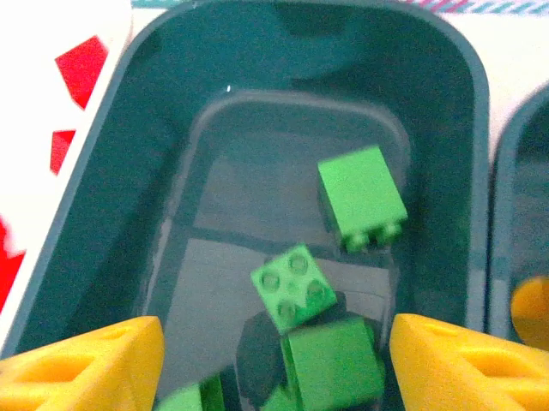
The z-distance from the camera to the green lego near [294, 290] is 16.1 cm.
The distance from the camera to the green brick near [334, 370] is 15.2 cm.
